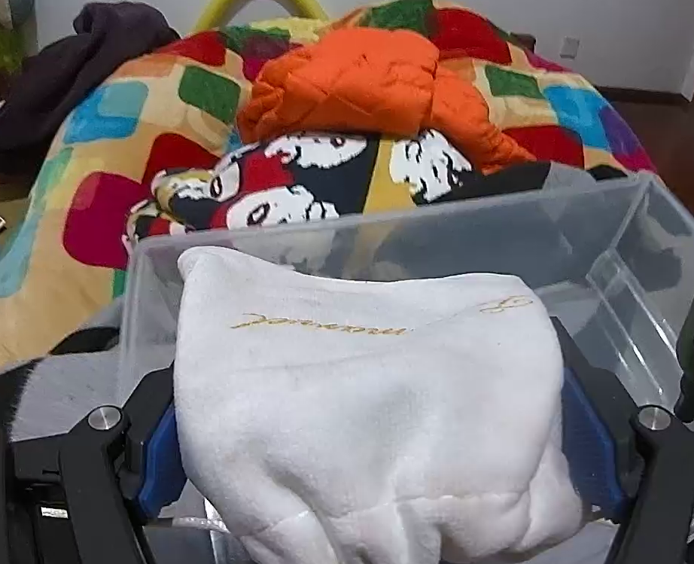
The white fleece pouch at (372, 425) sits 7.3 cm from the camera.
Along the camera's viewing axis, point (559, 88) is 67.2 cm out.
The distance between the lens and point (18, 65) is 121.1 cm.
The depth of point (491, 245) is 21.2 cm.
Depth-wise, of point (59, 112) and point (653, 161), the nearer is point (59, 112).
